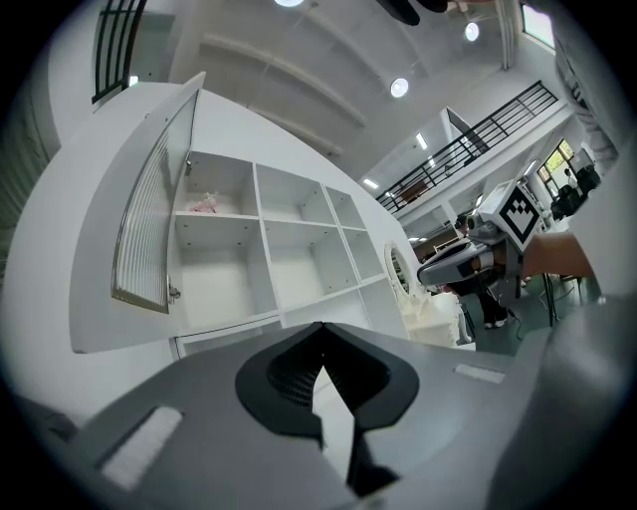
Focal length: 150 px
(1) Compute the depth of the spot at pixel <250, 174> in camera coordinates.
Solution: 58.2 centimeters
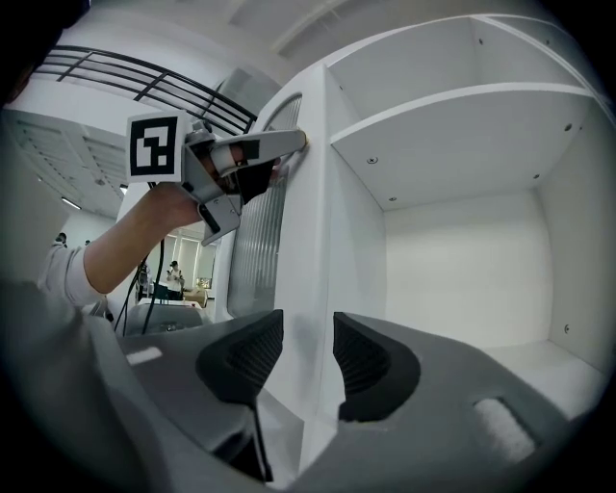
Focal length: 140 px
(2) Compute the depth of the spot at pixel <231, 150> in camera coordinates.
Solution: 12.1 centimeters
